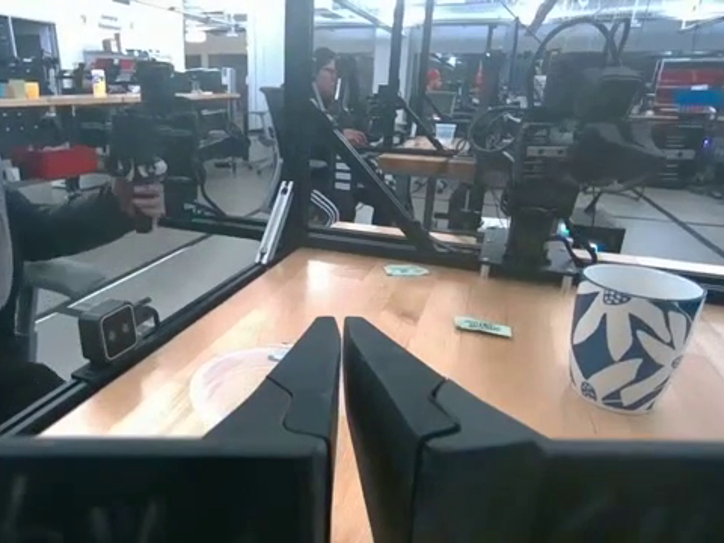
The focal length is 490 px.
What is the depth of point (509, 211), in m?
0.695
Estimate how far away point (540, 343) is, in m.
0.517
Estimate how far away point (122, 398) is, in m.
0.412
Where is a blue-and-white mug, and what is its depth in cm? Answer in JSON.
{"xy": [640, 303], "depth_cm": 36.3}
